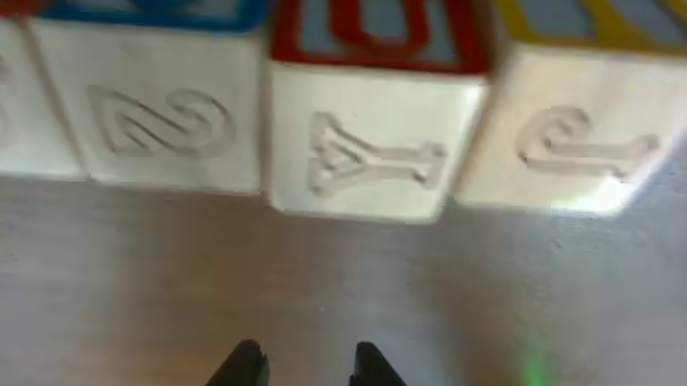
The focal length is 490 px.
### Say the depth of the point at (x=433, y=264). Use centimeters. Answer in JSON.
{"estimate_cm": 15.2}

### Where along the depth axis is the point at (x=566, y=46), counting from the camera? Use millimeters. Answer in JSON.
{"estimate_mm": 63}

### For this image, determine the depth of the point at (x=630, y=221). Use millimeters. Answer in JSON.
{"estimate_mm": 136}

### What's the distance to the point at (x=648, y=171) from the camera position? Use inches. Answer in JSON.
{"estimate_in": 3.1}

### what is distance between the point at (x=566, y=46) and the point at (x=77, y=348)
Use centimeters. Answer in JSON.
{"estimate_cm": 22.0}

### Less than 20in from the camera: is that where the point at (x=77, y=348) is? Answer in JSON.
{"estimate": true}

